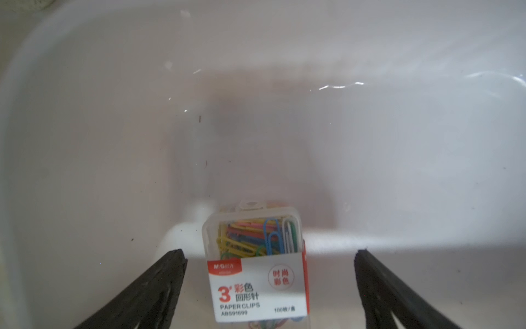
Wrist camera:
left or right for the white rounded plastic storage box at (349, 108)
right

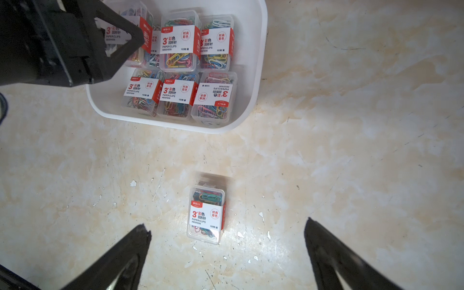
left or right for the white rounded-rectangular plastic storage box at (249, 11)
right

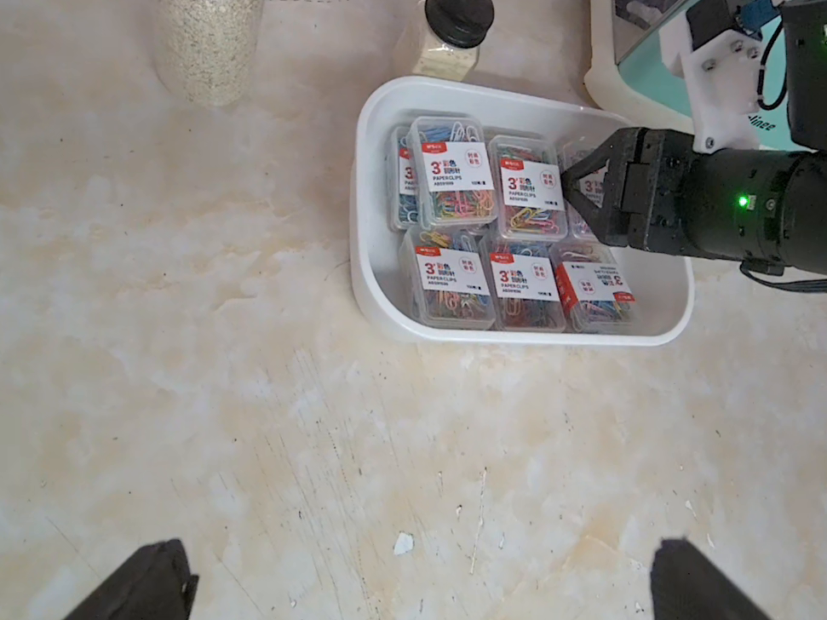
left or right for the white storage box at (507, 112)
right

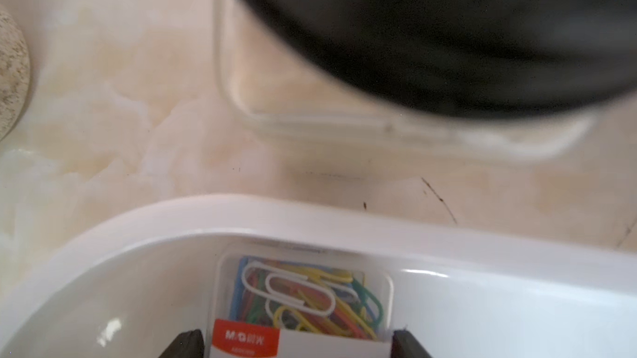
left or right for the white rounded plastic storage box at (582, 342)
right

